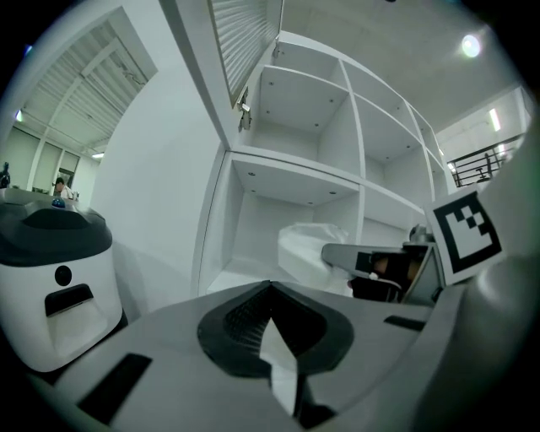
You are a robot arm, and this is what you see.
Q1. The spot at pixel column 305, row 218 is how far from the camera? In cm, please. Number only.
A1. 46.5

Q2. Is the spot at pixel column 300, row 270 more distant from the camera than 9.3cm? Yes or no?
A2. yes

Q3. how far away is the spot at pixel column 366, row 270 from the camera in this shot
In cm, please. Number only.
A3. 10.5

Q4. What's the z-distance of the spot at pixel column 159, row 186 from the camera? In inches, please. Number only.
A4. 18.3

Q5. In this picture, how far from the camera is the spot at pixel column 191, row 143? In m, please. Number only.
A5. 0.484

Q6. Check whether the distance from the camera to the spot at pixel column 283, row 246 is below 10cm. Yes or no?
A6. no

